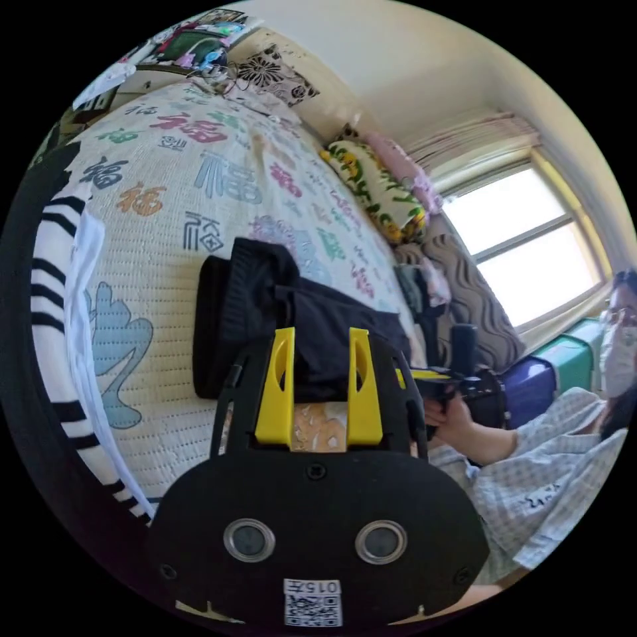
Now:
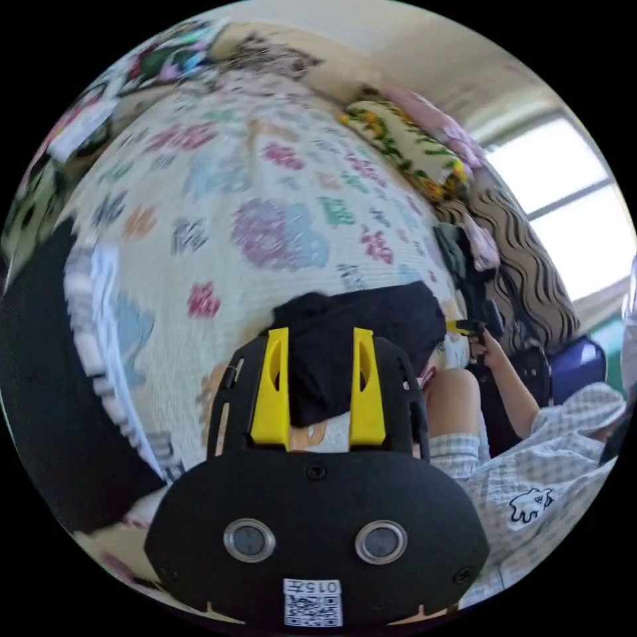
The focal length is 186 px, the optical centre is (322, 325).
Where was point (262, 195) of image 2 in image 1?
[273, 213]
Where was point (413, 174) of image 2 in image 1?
[379, 217]
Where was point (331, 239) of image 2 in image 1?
[331, 271]
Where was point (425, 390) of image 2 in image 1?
hidden
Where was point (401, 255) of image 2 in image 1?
[378, 290]
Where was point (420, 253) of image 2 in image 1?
[389, 289]
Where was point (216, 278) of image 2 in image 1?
hidden
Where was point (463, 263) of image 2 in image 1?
[420, 299]
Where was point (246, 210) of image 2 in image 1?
[260, 224]
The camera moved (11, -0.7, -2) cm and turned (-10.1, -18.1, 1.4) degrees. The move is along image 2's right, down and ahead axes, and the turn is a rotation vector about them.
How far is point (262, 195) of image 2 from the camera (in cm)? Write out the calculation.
Same point in image 1: (273, 213)
Lens distortion: too large to triangulate
Depth by eye ≈ 29.1 cm
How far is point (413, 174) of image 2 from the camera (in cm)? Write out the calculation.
Same point in image 1: (379, 217)
Lens distortion: too large to triangulate
Depth by eye ≈ 73.0 cm
